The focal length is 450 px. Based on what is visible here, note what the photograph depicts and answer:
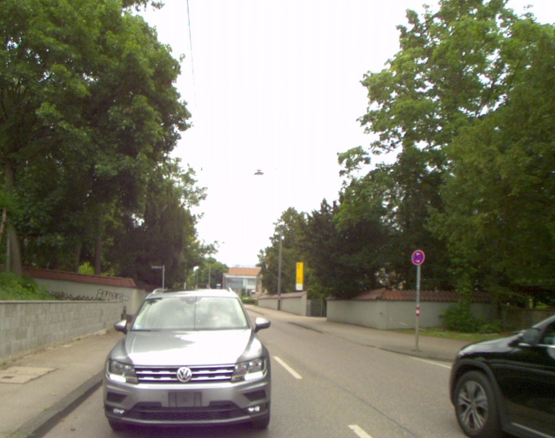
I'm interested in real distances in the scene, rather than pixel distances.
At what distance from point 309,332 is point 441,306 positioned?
675 centimetres

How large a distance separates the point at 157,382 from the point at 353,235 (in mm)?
21455

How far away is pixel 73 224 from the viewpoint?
17.2 meters

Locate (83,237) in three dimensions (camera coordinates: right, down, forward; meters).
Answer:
(-8.16, 0.72, 17.97)

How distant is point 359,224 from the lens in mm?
25052

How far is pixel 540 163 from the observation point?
50.7 ft

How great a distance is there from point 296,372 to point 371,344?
8.05 m

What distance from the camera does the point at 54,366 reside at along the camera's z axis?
27.7 feet

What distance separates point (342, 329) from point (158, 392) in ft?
66.7

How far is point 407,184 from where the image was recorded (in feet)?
80.0

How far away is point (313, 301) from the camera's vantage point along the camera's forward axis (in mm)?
41710

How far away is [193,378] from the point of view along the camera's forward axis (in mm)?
4116

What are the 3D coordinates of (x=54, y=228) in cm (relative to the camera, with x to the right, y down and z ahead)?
(-909, 32, 1727)

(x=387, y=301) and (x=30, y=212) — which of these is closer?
(x=30, y=212)

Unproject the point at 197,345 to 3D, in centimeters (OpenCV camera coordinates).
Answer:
(-97, 150, 512)

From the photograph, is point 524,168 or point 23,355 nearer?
point 23,355

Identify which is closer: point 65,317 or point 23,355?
point 23,355

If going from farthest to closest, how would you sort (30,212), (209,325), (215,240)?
(215,240), (30,212), (209,325)

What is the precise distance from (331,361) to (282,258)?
46256 millimetres

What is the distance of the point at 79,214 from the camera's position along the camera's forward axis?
1668cm

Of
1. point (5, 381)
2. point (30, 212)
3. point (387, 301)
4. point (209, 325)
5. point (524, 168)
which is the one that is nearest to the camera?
point (209, 325)

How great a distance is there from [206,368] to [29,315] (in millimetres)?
6865

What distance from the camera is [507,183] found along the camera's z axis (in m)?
13.6
